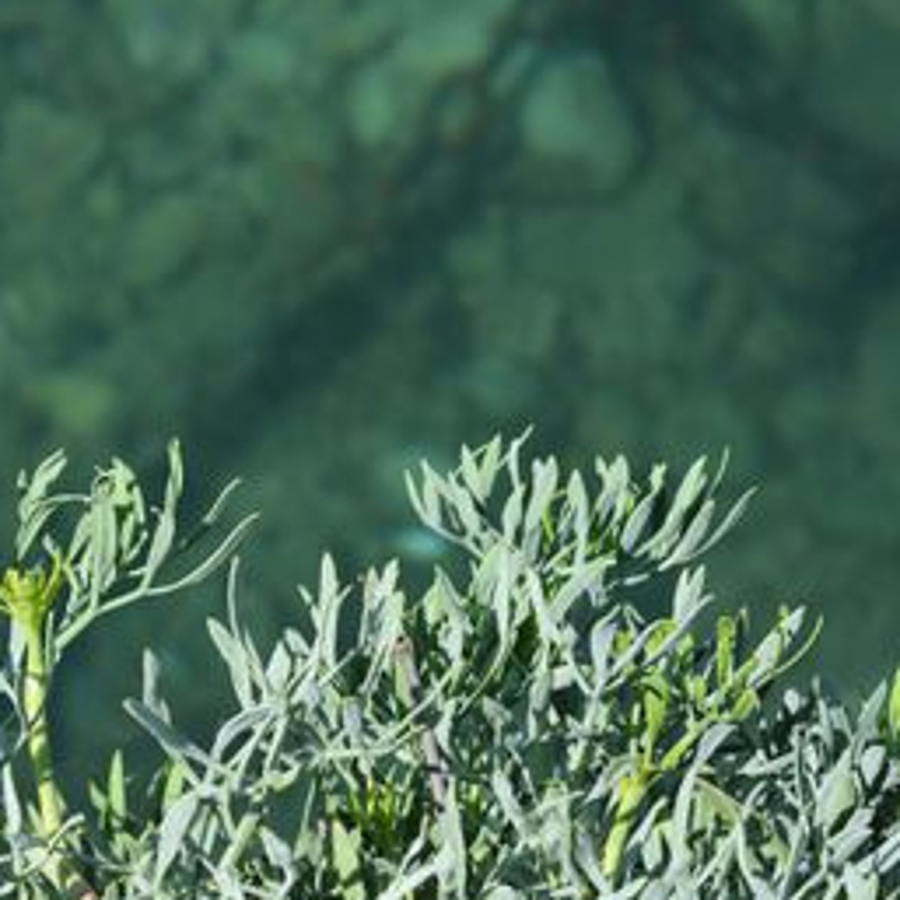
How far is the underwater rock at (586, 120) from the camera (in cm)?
335.5
